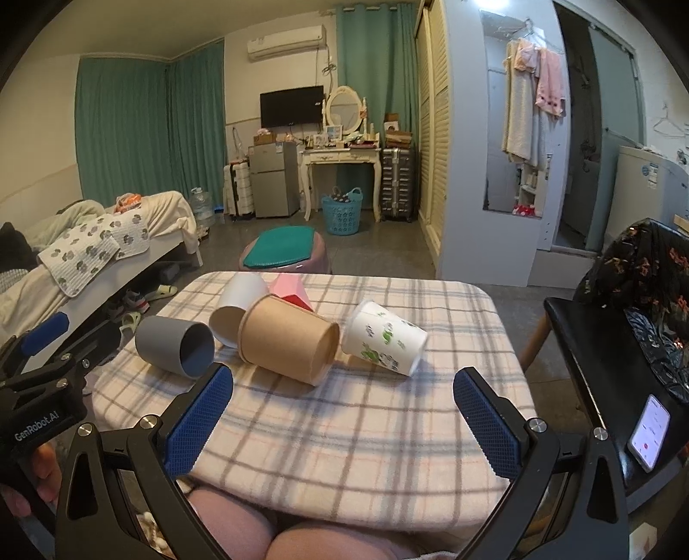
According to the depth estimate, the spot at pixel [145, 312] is 1.26 meters from the camera.
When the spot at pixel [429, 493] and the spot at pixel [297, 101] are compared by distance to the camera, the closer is the spot at pixel [429, 493].
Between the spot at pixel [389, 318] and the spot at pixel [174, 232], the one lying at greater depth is the spot at pixel [174, 232].
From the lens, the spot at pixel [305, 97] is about 2.26 meters away.
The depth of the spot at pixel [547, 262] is 1.29 meters.
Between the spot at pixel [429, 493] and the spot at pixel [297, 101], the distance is 3.11 meters.
